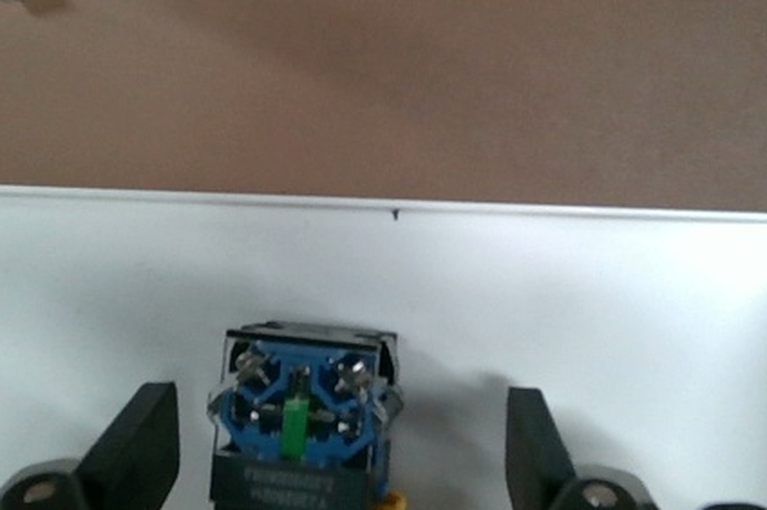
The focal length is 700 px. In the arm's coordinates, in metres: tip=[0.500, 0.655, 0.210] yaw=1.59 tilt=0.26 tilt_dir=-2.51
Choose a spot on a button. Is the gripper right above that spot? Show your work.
Button: at (297, 431)
Going straight down, the gripper lands at: (347, 413)
Offset right in the image ≈ -0.006 m
Offset up in the image ≈ 0.001 m
Image right, in the arm's axes = (cos(yaw), sin(yaw)) = (cos(1.59), sin(1.59)) = (-0.019, 1.000)
Image up, in the arm's axes = (-sin(yaw), cos(yaw)) = (-1.000, -0.019)
Move = offset right × image right + offset up × image up = -0.006 × (-0.019, 1.000) + 0.001 × (-1.000, -0.019) = (-0.001, -0.006) m
New position = tip + move = (0.500, 0.655) + (-0.001, -0.006) = (0.499, 0.649) m
Distance to move = √((-0.001)² + (-0.006)²) = 0.006 m
Lined up (within 0.02 m)? 0.006 < 0.02, so yes
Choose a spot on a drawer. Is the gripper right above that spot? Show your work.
Drawer: at (679, 301)
Going straight down, the gripper lands at: (347, 413)
Offset right in the image ≈ 0.078 m
Offset up in the image ≈ 0.024 m
Image right, in the arm's axes = (cos(yaw), sin(yaw)) = (cos(1.59), sin(1.59)) = (-0.019, 1.000)
Image up, in the arm's axes = (-sin(yaw), cos(yaw)) = (-1.000, -0.019)
Move = offset right × image right + offset up × image up = 0.078 × (-0.019, 1.000) + 0.024 × (-1.000, -0.019) = (-0.025, 0.078) m
New position = tip + move = (0.500, 0.655) + (-0.025, 0.078) = (0.475, 0.733) m
Distance to move = √((-0.025)² + 0.078²) = 0.082 m
Lined up (within 0.02 m)? 0.082 ≥ 0.02, so no
